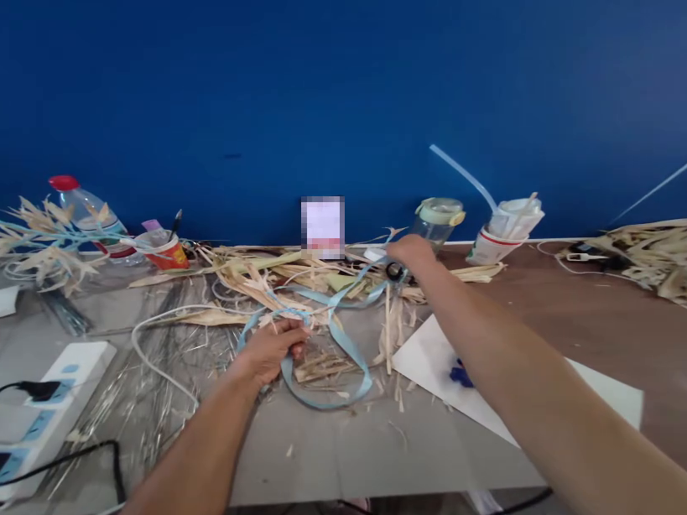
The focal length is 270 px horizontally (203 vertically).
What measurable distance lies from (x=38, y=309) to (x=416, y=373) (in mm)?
614

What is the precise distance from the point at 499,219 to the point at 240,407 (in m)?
0.523

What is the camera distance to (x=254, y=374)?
0.275 metres

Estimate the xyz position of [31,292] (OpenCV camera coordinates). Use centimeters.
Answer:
(-56.0, 8.3, 39.3)

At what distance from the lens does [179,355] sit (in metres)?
0.339

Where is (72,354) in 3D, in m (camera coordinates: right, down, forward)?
(-0.357, 0.169, 0.291)

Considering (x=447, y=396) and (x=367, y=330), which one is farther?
(x=367, y=330)

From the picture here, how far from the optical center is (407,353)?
0.389 metres

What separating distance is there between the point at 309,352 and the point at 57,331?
0.396 m

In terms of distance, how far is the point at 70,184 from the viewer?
0.343 m

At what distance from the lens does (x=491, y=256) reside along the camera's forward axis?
0.554 meters

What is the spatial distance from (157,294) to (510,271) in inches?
26.03

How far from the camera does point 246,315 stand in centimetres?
38.5

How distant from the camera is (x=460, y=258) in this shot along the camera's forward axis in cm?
61.5

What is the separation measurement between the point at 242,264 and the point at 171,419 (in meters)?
0.285

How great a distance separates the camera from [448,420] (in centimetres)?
32.0

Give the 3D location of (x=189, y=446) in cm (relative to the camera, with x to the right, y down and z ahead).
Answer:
(-14.5, 23.7, 22.0)

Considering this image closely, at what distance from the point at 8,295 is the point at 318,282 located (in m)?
0.544

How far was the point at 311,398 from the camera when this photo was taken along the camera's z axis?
0.314 metres
